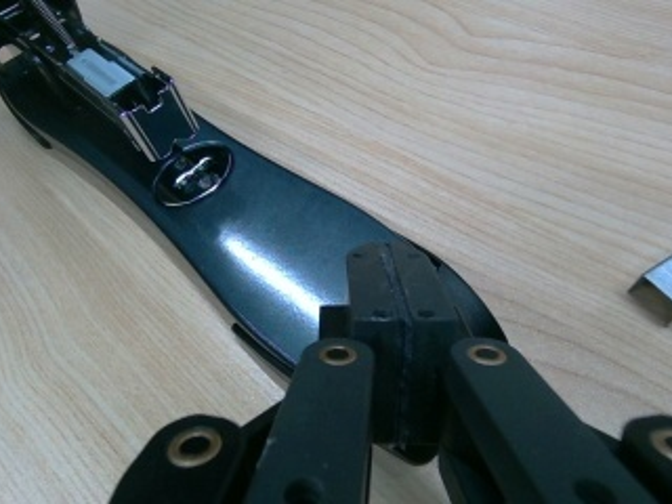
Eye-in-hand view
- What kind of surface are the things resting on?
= A light wood-grain surface
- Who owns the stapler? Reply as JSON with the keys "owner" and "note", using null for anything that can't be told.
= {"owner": null, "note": "The photo doesn't show who owns the stapler."}
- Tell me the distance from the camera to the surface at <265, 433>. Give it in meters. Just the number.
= 0.062
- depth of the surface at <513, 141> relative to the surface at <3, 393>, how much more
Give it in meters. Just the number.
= 0.022
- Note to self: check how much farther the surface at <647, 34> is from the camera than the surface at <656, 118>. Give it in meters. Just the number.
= 0.023
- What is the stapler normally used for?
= It is used to fasten sheets of paper together.
